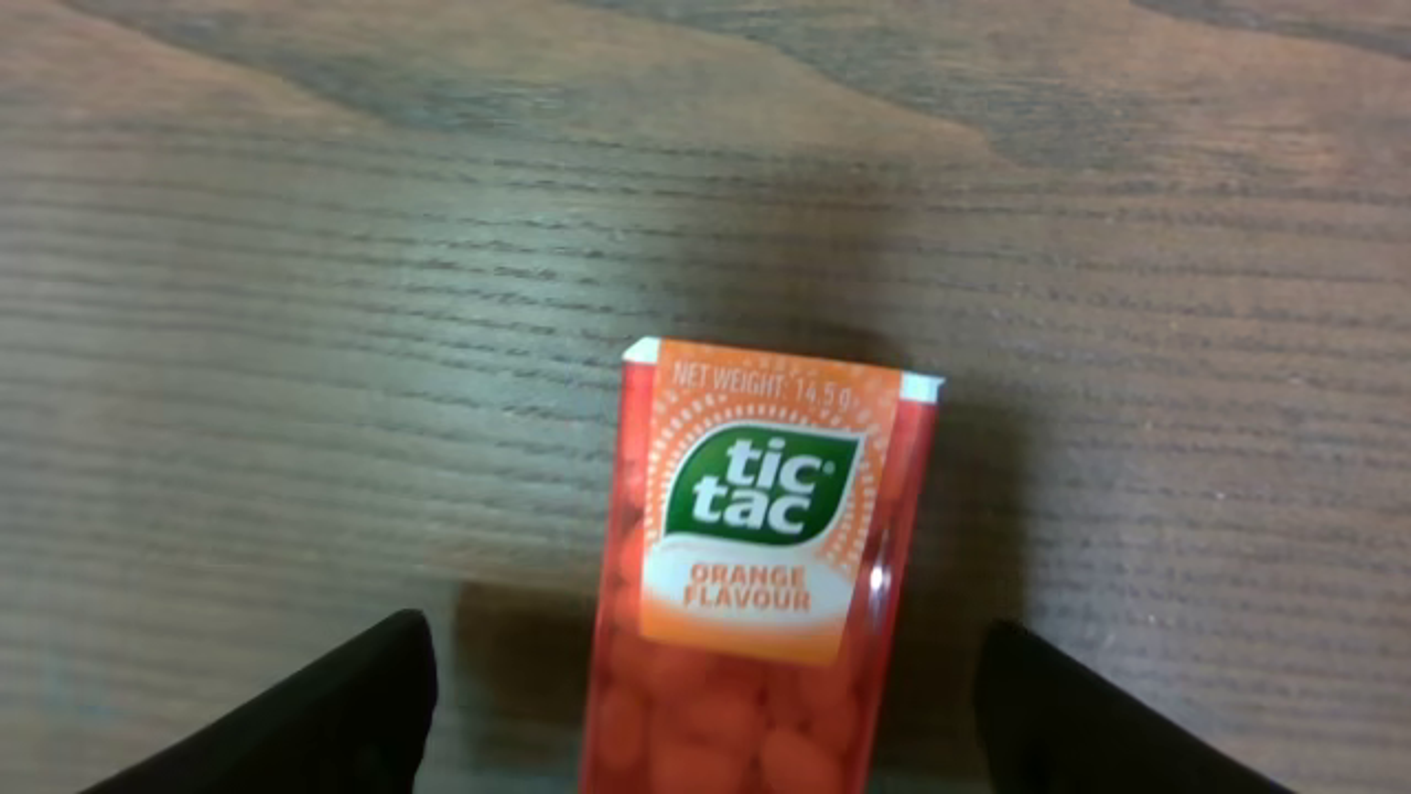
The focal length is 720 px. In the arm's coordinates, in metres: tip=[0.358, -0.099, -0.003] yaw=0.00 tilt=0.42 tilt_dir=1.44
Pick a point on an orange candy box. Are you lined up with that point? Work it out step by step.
Orange candy box: pixel (761, 552)
Where the gripper would land: (691, 663)
Gap right in the image ≈ 0.009 m
Gap up in the image ≈ 0.019 m
Image right, in the arm's axes = (cos(yaw), sin(yaw)) = (cos(0.00), sin(0.00)) = (1.000, 0.000)
Image up, in the arm's axes = (-sin(yaw), cos(yaw)) = (0.000, 1.000)
Move = gap right × image right + gap up × image up = 0.009 × (1.000, 0.000) + 0.019 × (0.000, 1.000) = (0.009, 0.019) m
Target = tip + move = (0.358, -0.099) + (0.009, 0.019) = (0.367, -0.080) m
Length of the move = √(0.009² + 0.019²) = 0.021 m
Lined up (within 0.02 m)? 0.021 ≥ 0.02, so no
